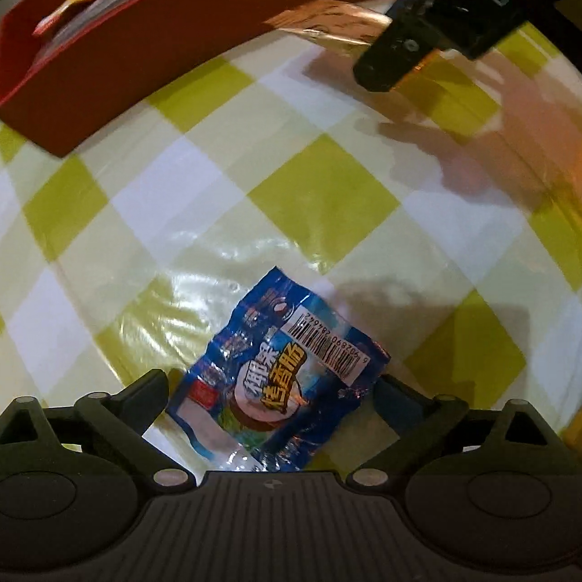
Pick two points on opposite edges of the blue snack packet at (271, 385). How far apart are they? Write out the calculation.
Actual span: about 6.6 cm
Edges: (212, 338), (331, 433)
Span in the image = sqrt((331 - 212)^2 + (433 - 338)^2) = 152 px
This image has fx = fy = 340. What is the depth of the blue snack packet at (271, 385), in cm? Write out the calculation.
Distance = focal length * actual span / span in the image = 340 * 6.6 / 152 = 14.8 cm
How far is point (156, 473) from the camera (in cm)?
6.1
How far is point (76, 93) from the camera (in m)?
0.143
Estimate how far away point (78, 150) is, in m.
0.169
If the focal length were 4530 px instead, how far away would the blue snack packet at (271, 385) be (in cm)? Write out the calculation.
Distance = focal length * actual span / span in the image = 4530 * 6.6 / 152 = 196.7 cm
